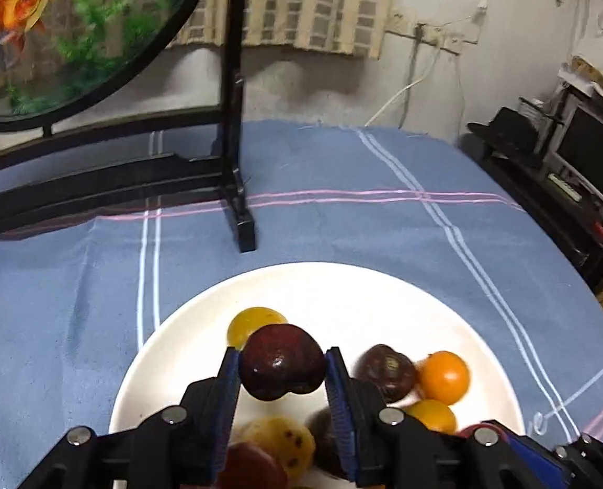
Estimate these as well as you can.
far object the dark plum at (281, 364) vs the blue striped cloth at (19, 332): the blue striped cloth
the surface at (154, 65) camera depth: 71.7 centimetres
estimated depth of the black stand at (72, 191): 24.8 centimetres
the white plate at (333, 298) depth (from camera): 23.3 centimetres
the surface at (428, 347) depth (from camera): 21.8 centimetres
